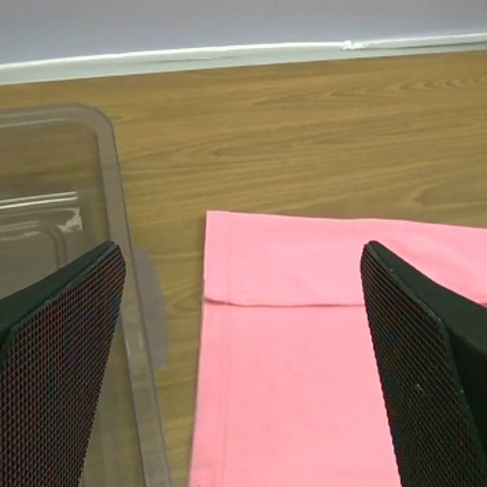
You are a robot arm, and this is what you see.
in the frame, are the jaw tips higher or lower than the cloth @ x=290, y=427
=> In the frame, the jaw tips appear higher than the cloth @ x=290, y=427.
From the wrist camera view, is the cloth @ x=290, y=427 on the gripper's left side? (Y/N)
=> N
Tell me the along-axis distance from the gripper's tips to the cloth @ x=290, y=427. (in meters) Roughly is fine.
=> I'd say 0.03 meters.
